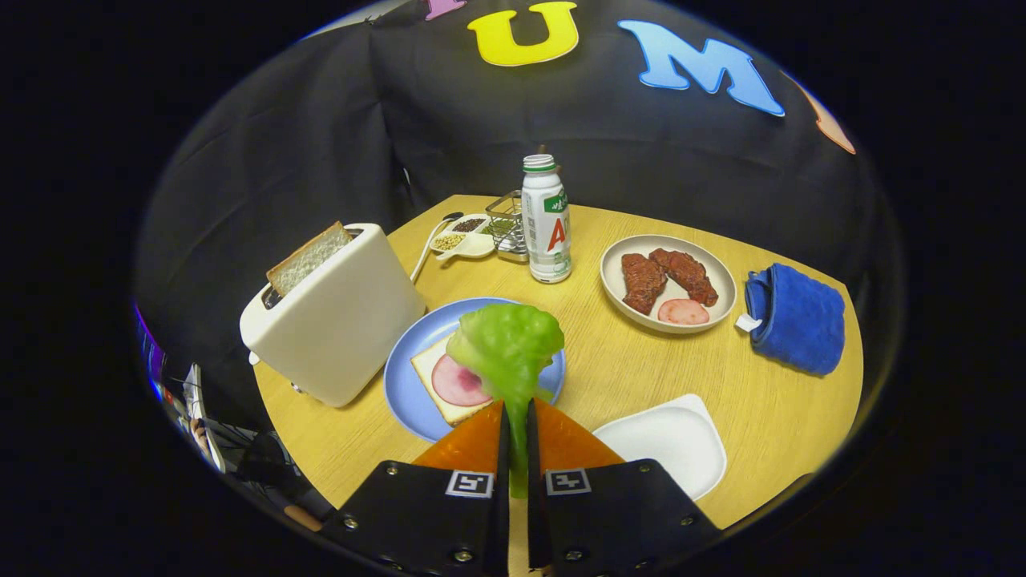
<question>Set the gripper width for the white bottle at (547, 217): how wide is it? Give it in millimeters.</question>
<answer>58mm</answer>
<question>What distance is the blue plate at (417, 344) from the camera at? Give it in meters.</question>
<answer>0.304m</answer>
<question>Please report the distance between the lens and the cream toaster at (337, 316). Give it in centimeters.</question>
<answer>22.4cm</answer>
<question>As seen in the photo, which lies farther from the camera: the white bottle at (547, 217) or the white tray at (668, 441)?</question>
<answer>the white bottle</answer>
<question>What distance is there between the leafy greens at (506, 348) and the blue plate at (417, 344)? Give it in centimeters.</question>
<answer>19.9cm</answer>
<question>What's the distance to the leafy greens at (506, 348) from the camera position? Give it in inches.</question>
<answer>6.0in</answer>
